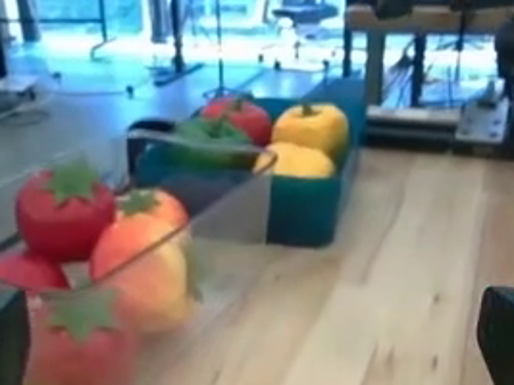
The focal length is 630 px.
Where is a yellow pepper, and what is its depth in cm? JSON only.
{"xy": [312, 126], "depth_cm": 61.3}
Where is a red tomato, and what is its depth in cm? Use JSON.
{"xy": [64, 203], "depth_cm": 40.7}
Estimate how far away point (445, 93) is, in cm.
290.8
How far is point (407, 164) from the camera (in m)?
0.698
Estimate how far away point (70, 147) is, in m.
3.537
